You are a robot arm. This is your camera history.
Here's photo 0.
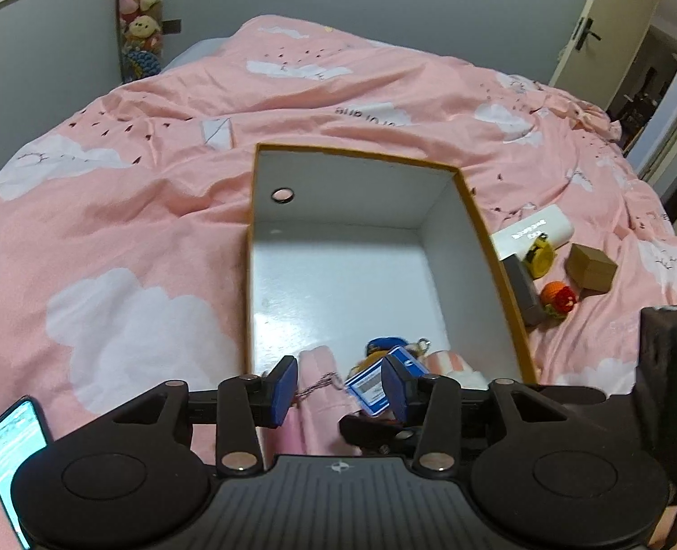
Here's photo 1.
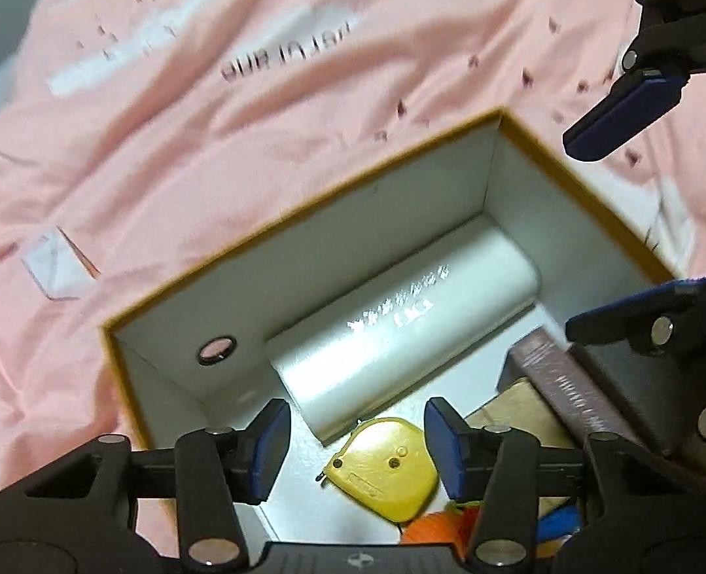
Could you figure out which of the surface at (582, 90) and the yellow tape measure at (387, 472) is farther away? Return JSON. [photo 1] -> {"value": "surface at (582, 90)"}
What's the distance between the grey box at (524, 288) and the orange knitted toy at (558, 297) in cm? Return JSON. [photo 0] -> {"value_cm": 5.7}
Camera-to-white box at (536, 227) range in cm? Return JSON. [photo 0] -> {"value_cm": 41.6}
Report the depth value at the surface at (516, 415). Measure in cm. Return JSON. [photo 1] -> {"value_cm": 19.9}
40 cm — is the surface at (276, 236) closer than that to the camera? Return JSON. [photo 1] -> {"value": true}
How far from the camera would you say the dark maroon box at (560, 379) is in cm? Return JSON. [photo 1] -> {"value_cm": 19.9}
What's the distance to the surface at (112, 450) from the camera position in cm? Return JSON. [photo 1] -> {"value_cm": 8.5}
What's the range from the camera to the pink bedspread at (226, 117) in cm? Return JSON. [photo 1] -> {"value_cm": 36.5}
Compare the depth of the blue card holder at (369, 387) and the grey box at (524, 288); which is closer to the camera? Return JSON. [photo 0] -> {"value": "blue card holder"}
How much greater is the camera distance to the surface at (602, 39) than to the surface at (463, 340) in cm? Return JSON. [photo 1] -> {"value_cm": 10.4}
